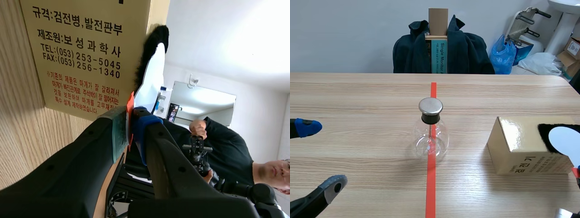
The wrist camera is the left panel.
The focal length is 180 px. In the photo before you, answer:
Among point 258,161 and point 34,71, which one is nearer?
point 34,71

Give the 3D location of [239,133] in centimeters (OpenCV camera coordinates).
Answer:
(127.4, 35.6, 243.3)

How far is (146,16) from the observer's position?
0.391 ft

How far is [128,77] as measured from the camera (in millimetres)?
147

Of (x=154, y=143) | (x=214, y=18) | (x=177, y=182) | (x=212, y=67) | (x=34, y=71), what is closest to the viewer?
(x=177, y=182)

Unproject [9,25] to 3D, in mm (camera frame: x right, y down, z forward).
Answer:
(-106, -63, 135)

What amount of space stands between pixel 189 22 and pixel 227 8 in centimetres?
36.7

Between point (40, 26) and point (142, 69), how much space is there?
0.297 feet

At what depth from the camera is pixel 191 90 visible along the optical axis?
2676 millimetres

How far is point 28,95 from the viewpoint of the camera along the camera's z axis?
170 millimetres

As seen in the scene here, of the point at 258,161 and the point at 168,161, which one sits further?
the point at 258,161

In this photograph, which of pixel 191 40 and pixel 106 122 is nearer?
pixel 106 122

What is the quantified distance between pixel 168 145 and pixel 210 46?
6.529 feet

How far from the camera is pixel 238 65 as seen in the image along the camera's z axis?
6.612ft

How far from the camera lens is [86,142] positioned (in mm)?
77

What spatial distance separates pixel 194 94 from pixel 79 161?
2.729 meters

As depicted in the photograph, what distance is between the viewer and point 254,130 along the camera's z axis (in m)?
2.400

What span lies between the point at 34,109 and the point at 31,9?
3.77 inches

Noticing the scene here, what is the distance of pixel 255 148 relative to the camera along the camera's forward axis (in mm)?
2388

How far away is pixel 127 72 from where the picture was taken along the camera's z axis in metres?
0.144

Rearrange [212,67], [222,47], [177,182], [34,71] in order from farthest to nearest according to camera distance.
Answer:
[212,67] > [222,47] > [34,71] > [177,182]

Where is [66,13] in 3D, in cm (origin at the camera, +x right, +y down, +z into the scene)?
(-6.1, -7.0, 13.0)

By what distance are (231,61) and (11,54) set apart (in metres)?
2.175
